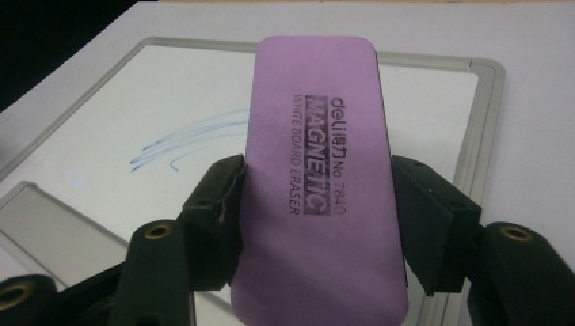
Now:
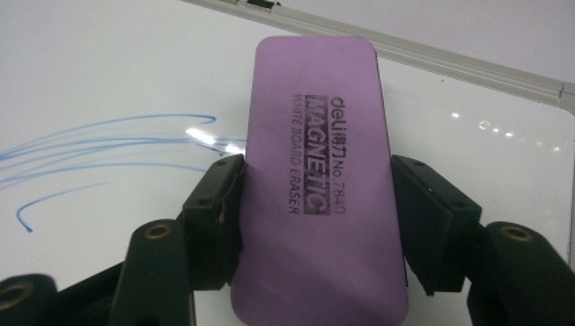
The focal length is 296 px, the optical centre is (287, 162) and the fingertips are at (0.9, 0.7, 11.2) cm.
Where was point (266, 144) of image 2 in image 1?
[293, 100]
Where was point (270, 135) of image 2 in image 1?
[288, 92]
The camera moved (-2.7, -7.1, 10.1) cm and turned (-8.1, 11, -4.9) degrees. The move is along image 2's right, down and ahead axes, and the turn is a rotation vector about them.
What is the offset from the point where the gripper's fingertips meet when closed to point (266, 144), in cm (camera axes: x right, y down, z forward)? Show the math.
Match in image 1: (293, 100)
Lens distortion: small
Without the rotation = (293, 100) rotated by (8.1, -11, 4.9) degrees = (242, 52)
Disparity in y = 52 − 144 = -92 px
Pixels from centre = 52 − 162 = -110 px
Depth = (focal length × move down − pixels from centre × move ahead) / disparity = (296 × (-7.1) − (-110) × 10.1) / (-92) = (-2101.6 − (-1111)) / (-92) = -990.6 / (-92) = 10.8 cm
Right of the camera = (x − centre x) × depth / focal length = (266 − 287) × 10.8 / 296 = -0.8 cm
Down from the camera = (y − centre y) × depth / focal length = (144 − 162) × 10.8 / 296 = -0.7 cm
Offset = (right, down, depth) − fingertips = (-0.8, -0.7, 10.8) − (0.9, 0.7, 11.2) = (-1.7, -1.4, -0.4) cm
Would closing now pinch that exact spot? maybe
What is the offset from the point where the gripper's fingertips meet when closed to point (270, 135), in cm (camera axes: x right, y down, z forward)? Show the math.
Match in image 1: (288, 92)
Lens distortion: small
Without the rotation = (288, 92) rotated by (8.1, -11, 4.9) degrees = (237, 42)
Disparity in y = 42 − 135 = -93 px
Pixels from centre = 42 − 162 = -120 px
Depth = (focal length × move down − pixels from centre × move ahead) / disparity = (296 × (-7.1) − (-120) × 10.1) / (-93) = (-2101.6 − (-1212)) / (-93) = -889.6 / (-93) = 9.6 cm
Right of the camera = (x − centre x) × depth / focal length = (270 − 287) × 9.6 / 296 = -0.6 cm
Down from the camera = (y − centre y) × depth / focal length = (135 − 162) × 9.6 / 296 = -0.9 cm
Offset = (right, down, depth) − fingertips = (-0.6, -0.9, 9.6) − (0.9, 0.7, 11.2) = (-1.5, -1.6, -1.6) cm
Would closing now pinch that exact spot? no
